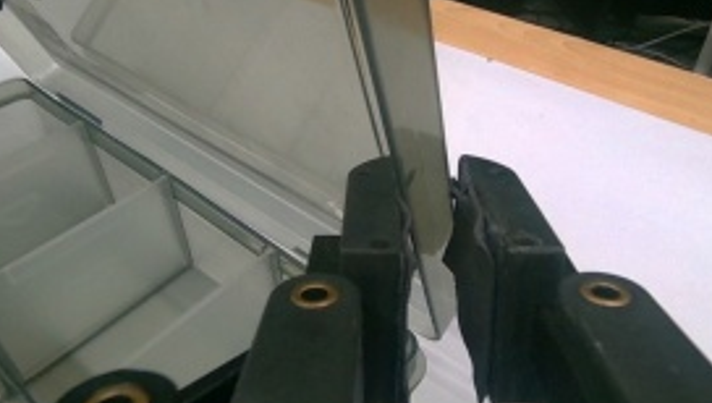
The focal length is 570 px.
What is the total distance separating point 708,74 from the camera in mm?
1432

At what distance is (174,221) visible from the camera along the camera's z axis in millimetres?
190

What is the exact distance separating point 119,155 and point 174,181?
3.3cm

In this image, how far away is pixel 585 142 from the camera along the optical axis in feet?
0.850

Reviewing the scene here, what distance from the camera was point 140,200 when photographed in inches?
6.92

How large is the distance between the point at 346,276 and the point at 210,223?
0.364 ft

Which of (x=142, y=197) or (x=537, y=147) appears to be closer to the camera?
(x=142, y=197)

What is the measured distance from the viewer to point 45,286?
6.41 inches

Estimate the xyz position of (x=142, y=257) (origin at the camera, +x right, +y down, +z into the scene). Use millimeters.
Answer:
(-68, 18, 187)

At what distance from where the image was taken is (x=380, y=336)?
75 millimetres

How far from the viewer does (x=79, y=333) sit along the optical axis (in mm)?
181

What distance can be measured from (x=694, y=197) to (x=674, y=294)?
2.28 inches

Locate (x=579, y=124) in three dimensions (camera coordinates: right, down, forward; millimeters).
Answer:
(109, -38, 271)

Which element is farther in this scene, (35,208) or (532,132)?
(532,132)

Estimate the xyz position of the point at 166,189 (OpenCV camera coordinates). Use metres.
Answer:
(-0.059, -0.004, 0.181)

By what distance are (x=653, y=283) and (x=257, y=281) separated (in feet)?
0.455

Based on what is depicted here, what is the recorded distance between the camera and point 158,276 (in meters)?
0.197

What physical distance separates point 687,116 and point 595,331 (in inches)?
11.88

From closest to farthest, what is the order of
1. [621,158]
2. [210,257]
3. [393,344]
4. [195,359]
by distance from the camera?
[393,344], [195,359], [210,257], [621,158]

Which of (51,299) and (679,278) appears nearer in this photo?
(51,299)

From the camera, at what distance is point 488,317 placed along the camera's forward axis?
0.256ft

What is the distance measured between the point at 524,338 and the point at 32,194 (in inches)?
7.25

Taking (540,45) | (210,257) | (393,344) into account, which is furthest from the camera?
(540,45)
